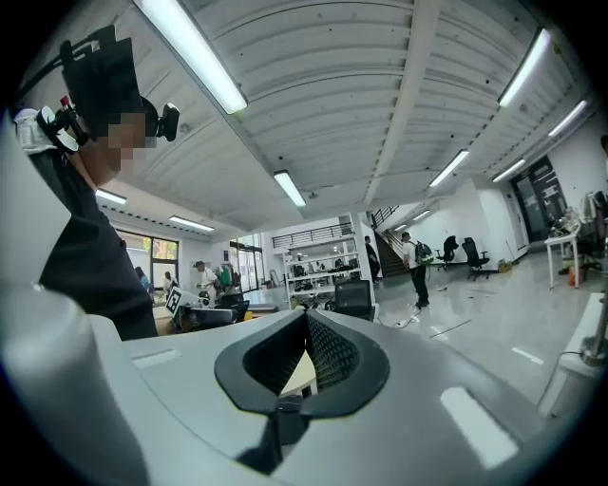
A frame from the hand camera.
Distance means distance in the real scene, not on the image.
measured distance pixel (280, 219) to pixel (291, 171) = 2.19 m
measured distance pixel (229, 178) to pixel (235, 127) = 1.20 m
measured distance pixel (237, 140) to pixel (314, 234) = 3.74 m
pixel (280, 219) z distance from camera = 4.43 m
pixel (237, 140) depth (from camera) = 1.30 m
